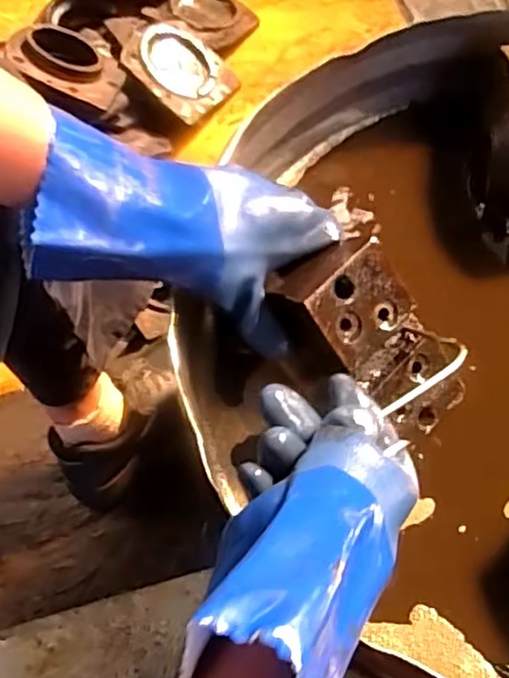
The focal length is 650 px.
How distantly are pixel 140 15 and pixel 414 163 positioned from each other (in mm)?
700

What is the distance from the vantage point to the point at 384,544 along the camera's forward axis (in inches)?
11.71

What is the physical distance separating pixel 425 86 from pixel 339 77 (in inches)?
3.39

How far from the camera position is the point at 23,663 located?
69.4cm

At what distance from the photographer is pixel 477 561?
0.433 m

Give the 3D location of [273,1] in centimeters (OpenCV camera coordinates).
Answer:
(4.3, -52.8, 119.6)

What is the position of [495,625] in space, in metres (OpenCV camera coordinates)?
(0.167, 0.199, 0.408)

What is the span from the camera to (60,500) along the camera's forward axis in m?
0.797

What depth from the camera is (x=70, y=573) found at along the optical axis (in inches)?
29.47

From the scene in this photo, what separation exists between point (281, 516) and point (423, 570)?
0.701 ft

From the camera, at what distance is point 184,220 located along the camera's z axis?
434mm

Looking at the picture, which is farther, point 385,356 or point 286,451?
point 385,356

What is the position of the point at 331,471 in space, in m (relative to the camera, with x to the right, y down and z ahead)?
(0.037, 0.064, 0.300)

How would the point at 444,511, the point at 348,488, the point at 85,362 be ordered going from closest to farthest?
the point at 348,488 → the point at 444,511 → the point at 85,362

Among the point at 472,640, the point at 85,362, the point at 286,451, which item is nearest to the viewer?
the point at 286,451

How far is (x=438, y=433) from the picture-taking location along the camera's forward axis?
18.98 inches

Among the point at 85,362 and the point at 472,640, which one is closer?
the point at 472,640

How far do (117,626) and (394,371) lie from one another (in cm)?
45.2

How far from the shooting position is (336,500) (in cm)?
28.3

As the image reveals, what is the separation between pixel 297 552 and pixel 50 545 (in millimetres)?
599

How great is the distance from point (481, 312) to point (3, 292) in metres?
0.368

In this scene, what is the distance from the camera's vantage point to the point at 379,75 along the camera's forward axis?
23.78 inches
